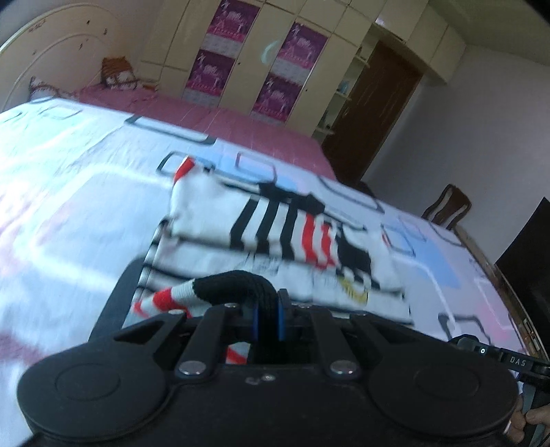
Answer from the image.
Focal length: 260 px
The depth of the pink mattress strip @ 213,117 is 1.60 m.
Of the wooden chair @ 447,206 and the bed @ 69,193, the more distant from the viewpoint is the wooden chair.
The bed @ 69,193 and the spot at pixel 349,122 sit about 3.35 m from each other.
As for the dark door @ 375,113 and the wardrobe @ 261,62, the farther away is the dark door.
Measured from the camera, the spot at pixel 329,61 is 2.14 m away.
